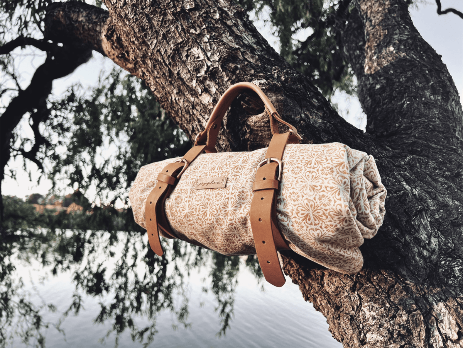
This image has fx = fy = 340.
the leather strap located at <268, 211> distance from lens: 50 cm
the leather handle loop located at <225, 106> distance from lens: 71 cm
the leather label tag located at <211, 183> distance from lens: 58 cm
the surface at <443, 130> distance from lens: 95 cm
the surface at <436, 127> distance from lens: 95 cm
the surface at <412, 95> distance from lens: 100 cm
